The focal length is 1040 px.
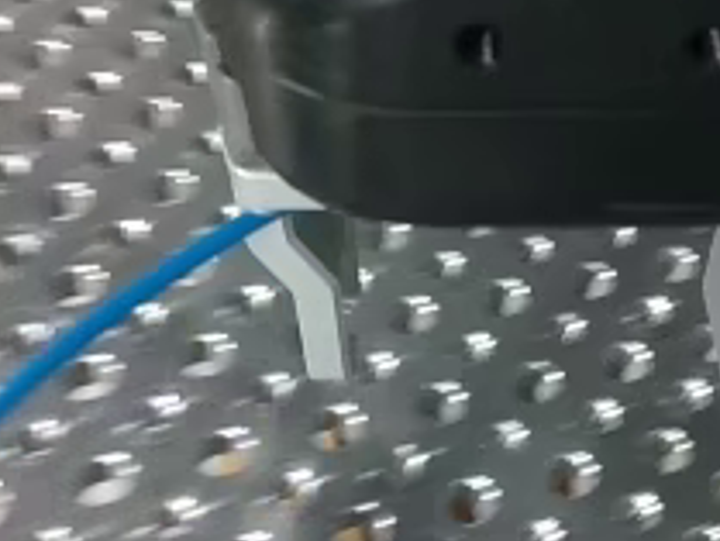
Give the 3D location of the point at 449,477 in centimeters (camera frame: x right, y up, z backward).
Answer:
(1.6, -3.7, -18.8)

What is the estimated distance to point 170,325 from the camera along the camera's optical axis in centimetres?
20.0

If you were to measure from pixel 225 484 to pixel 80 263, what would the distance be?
54mm

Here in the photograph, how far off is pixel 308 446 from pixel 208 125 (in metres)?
0.078

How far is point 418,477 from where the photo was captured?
0.187 m

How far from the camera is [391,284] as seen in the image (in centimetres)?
21.0

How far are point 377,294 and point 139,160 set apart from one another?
57 mm

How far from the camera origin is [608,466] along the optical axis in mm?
192

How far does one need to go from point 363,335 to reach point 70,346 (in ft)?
0.173

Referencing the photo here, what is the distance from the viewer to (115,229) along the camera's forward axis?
0.211 metres

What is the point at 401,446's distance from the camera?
0.190 meters

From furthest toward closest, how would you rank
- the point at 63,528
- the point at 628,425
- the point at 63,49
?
the point at 63,49 > the point at 628,425 > the point at 63,528

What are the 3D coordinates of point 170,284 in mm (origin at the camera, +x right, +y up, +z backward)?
(-35, -3, -201)

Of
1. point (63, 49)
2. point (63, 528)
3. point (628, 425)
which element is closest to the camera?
point (63, 528)

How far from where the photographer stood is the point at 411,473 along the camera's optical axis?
0.614 feet

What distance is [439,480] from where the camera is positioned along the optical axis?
0.614 ft

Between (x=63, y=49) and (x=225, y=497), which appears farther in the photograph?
(x=63, y=49)

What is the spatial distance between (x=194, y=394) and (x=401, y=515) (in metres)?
0.043

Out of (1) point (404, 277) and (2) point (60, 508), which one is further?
(1) point (404, 277)

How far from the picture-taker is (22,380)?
18.6 cm

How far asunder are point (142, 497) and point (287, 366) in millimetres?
35

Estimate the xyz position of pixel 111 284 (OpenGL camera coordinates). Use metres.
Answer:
(-0.047, -0.003, -0.204)

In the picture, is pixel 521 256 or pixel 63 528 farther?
pixel 521 256
